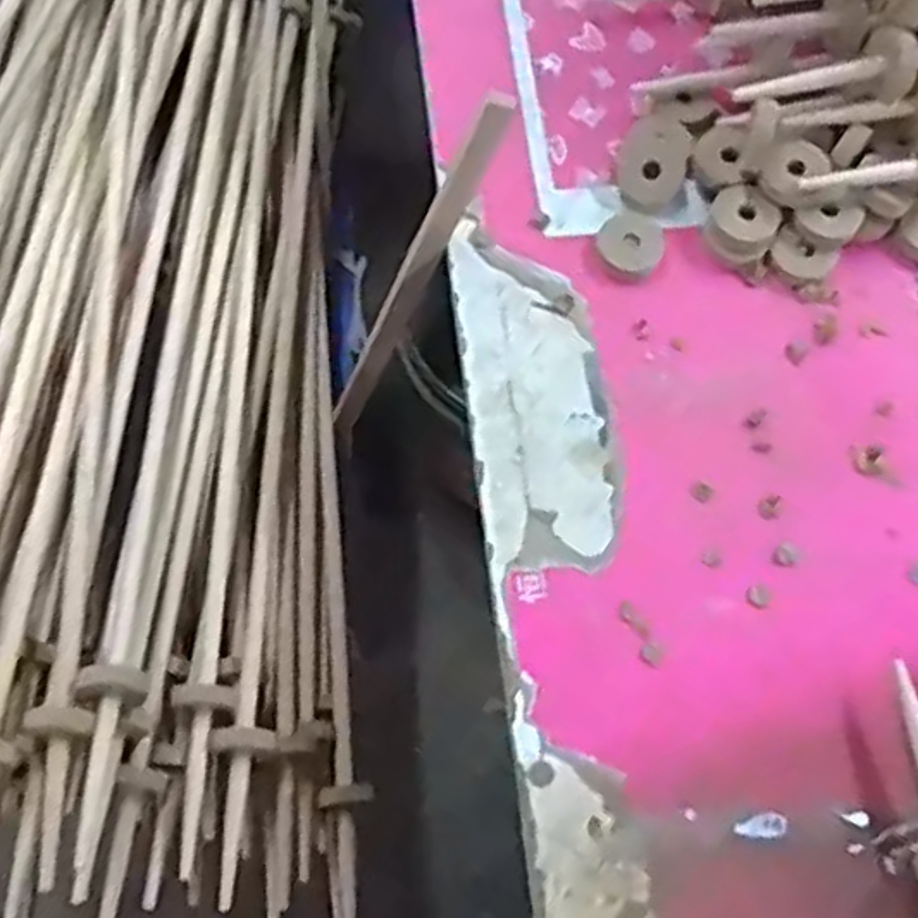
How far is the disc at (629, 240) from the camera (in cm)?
54.1
